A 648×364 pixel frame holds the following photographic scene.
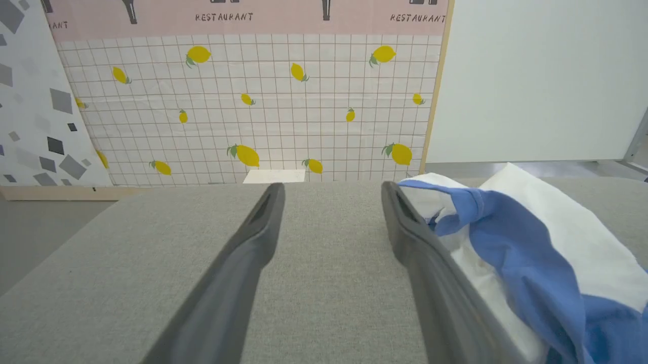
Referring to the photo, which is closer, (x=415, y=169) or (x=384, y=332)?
(x=384, y=332)

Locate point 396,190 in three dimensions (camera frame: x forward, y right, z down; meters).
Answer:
(0.100, 0.030, 0.007)

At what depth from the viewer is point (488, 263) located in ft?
0.63

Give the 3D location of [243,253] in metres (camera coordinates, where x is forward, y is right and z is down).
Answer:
(0.072, -0.023, 0.023)

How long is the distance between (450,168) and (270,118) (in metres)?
0.85

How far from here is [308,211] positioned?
1.168 ft

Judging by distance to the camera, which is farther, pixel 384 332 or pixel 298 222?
pixel 298 222

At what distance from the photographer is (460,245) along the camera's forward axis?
0.22m

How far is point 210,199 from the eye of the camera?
39.7 cm

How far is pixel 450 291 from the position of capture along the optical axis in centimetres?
6.0

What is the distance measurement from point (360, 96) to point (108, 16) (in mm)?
804

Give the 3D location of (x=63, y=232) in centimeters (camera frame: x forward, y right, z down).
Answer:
(87.4, -96.4, 22.1)

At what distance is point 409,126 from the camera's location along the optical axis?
882 millimetres

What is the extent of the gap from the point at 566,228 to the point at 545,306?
9.5 centimetres

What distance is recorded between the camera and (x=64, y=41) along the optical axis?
28.58 inches

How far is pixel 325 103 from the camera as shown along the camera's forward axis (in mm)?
844

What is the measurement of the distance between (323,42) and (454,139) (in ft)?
2.33

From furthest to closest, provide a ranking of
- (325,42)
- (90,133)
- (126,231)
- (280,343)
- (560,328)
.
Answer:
(90,133), (325,42), (126,231), (280,343), (560,328)

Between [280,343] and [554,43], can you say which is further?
[554,43]

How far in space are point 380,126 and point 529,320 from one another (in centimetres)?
78.1

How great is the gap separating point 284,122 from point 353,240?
655mm

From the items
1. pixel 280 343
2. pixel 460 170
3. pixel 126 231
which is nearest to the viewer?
pixel 280 343

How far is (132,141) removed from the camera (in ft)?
2.95
